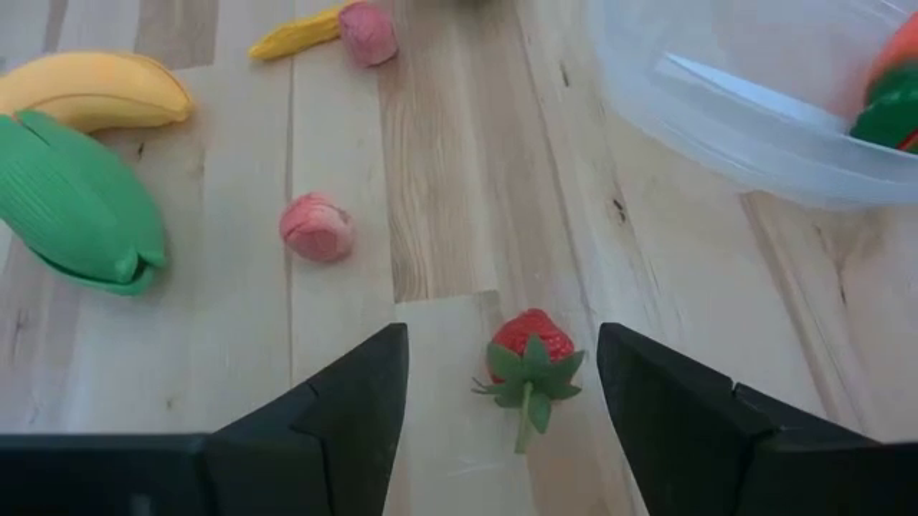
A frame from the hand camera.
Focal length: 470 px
- how much up/down does the arm need to go, in the gripper's frame, to face the small red strawberry at pixel (534, 351) straight on
(in inches) No need to be exact. Count down as positive.
= 1
- Question for the scene: gripper goes 1 in ahead in its facing direction — is the small red strawberry at pixel (534, 351) still beyond it?
= yep
- Does the small red strawberry at pixel (534, 351) lie left or right of the jaws?
= right
